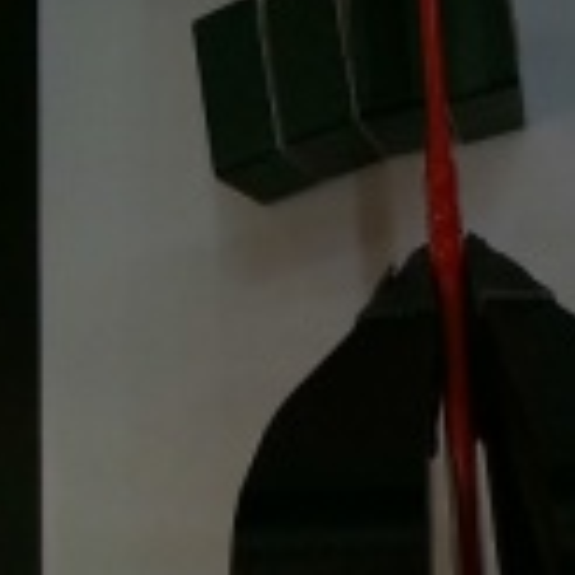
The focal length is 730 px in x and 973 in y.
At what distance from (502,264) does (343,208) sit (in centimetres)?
11.8

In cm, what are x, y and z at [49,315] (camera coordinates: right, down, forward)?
(-8.2, 0.7, 27.4)

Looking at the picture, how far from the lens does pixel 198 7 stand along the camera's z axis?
0.860 feet

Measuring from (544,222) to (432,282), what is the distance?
0.362 ft

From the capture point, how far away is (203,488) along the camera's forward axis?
0.810 feet

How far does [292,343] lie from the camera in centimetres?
23.9

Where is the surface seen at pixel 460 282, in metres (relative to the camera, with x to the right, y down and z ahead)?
(0.028, 0.000, 0.117)

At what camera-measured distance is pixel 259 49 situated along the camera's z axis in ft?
0.68

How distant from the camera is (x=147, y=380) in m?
0.26

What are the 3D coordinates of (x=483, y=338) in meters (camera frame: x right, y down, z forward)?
(0.028, 0.006, 0.102)

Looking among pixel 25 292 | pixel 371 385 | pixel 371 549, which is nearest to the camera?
pixel 371 549

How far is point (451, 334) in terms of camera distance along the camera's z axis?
0.11 metres

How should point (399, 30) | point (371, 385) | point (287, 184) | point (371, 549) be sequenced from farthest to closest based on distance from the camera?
point (287, 184)
point (399, 30)
point (371, 385)
point (371, 549)

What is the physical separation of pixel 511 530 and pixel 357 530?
43 mm

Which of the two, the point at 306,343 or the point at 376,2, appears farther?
the point at 306,343

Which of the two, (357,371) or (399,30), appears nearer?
(357,371)

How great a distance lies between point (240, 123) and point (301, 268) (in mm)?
47

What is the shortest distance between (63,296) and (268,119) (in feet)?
0.35

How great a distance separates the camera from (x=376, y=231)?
0.23 meters

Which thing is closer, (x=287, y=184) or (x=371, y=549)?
(x=371, y=549)

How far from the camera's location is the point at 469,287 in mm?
114

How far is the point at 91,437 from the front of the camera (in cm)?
26.4

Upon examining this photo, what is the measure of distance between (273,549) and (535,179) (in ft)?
0.54
